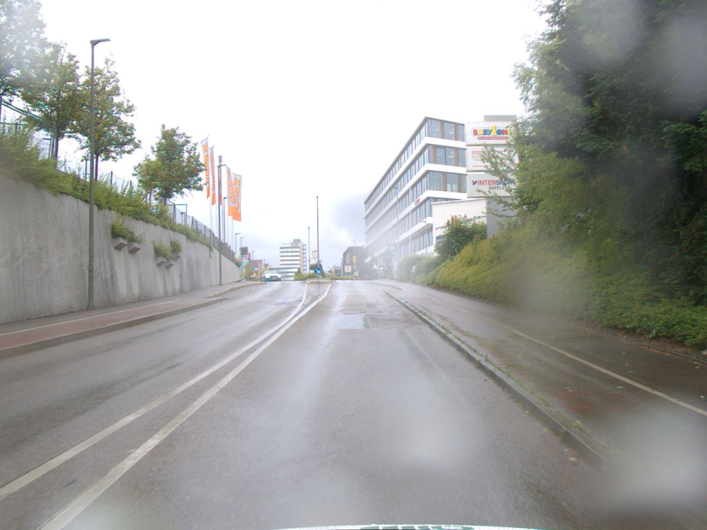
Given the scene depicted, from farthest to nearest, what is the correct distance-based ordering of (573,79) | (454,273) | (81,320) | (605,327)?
(454,273) → (81,320) → (605,327) → (573,79)

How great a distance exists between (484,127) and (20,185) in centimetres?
2805

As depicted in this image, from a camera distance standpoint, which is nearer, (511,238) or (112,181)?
(112,181)

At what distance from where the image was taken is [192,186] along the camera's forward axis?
42.7 m

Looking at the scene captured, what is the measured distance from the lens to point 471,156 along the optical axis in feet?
134

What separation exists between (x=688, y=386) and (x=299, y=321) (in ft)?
41.7

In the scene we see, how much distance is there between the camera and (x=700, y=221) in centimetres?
1049

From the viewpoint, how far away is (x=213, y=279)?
46.9 metres

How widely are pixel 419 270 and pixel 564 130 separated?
41839 mm

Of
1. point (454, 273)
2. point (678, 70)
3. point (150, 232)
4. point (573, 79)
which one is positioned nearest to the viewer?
point (678, 70)

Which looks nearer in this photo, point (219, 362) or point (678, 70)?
point (678, 70)

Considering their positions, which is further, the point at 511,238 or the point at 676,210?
the point at 511,238

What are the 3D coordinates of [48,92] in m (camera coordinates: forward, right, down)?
(22.63, -9.51, -5.14)

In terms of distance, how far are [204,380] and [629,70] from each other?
7.40 meters

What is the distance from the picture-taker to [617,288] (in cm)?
1391

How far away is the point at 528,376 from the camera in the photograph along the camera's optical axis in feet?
28.4

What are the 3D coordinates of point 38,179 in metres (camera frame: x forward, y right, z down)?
(19.32, -8.38, -2.17)

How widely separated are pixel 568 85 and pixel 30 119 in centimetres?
2087

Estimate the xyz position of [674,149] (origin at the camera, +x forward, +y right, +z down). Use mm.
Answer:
(10123, 4631, -1583)

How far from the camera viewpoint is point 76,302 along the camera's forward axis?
2149cm

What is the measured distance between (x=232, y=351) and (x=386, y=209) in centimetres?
5172

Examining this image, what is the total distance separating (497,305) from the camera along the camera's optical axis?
2077cm

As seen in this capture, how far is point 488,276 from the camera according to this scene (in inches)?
1014
